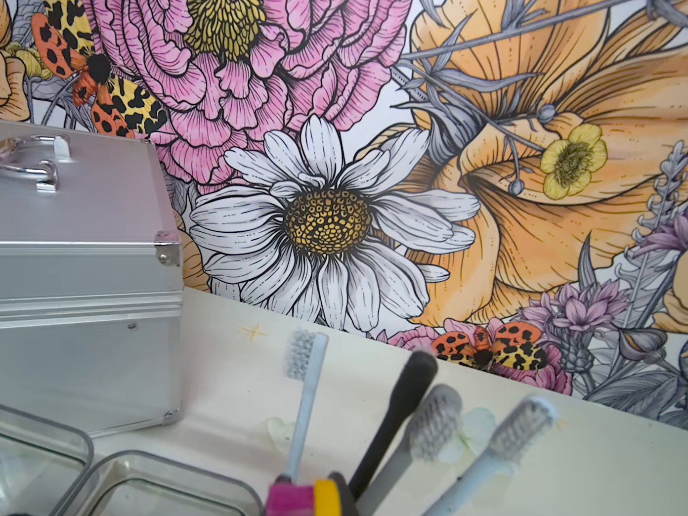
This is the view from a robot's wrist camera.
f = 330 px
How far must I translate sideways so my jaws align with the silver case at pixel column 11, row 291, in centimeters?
left 16.2 cm
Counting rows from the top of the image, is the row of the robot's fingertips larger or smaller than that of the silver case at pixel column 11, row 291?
larger
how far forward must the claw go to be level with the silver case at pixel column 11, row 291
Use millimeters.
99 mm
